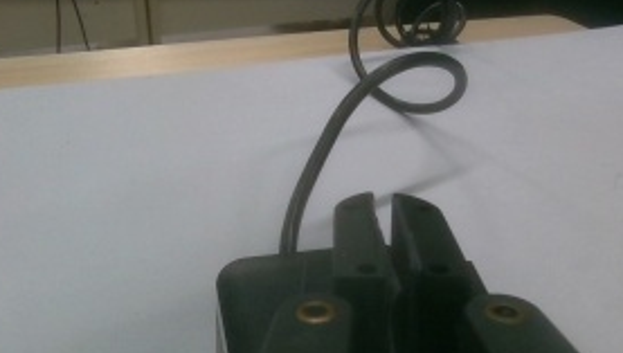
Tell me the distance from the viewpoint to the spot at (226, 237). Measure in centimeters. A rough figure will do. Maybe 23 centimeters.
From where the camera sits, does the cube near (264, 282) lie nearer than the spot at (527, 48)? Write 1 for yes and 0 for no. 1
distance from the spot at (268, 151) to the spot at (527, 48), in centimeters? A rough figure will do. approx 34 centimeters
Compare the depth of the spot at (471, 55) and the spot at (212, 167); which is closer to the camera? The spot at (212, 167) is in front.
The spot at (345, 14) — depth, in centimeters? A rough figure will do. Roughly 167 centimeters from the viewpoint.
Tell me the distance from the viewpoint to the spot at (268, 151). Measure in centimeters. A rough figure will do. Looks like 30 centimeters.
